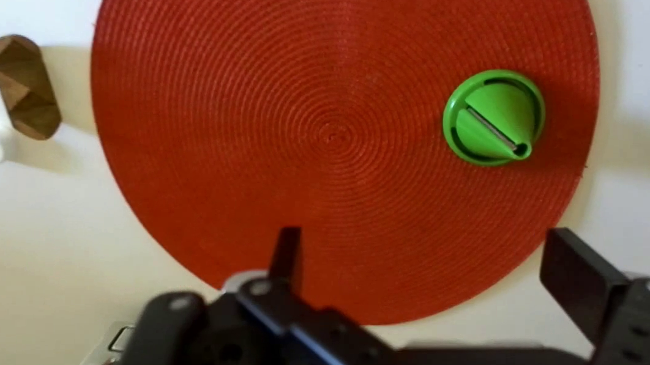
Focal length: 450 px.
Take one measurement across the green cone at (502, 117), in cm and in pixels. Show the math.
Actual size ≈ 7.3 cm
Opposite edges: (442, 117), (544, 117)
Size in pixels = 544 − 442 = 102 px
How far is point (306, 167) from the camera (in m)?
0.359
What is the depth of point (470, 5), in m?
0.300
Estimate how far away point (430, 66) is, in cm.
31.8
